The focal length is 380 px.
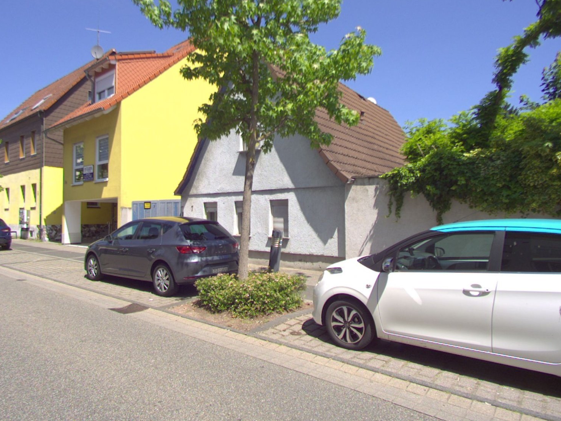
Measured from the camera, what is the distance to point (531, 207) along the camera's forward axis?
692cm

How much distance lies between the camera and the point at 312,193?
9.94m

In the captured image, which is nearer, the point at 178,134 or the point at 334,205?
the point at 334,205

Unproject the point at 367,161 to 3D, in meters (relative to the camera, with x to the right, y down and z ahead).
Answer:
(2.58, -1.44, 11.64)

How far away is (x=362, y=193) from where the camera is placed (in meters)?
9.03

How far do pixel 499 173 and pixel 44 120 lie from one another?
21.4 m

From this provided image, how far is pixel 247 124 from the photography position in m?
7.37

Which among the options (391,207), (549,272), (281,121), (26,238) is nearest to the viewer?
(549,272)

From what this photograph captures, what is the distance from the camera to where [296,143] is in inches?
401

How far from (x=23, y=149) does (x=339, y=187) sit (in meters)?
21.4

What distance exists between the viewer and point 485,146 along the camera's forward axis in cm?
768

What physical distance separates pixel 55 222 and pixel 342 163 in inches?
695

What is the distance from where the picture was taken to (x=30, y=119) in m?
20.5

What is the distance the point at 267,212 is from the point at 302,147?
2.05 metres

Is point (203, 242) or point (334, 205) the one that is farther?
point (334, 205)

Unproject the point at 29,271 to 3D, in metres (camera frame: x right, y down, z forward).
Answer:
(-6.68, 1.58, 9.52)

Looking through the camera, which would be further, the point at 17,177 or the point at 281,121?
the point at 17,177

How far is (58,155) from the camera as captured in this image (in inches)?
794

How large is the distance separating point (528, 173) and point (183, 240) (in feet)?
19.8

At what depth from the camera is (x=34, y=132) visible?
68.1 feet

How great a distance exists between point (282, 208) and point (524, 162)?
5583 millimetres

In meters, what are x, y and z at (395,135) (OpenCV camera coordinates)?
(5.11, -3.31, 17.65)

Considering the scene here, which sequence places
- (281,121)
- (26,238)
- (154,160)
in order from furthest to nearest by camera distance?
(26,238) → (154,160) → (281,121)
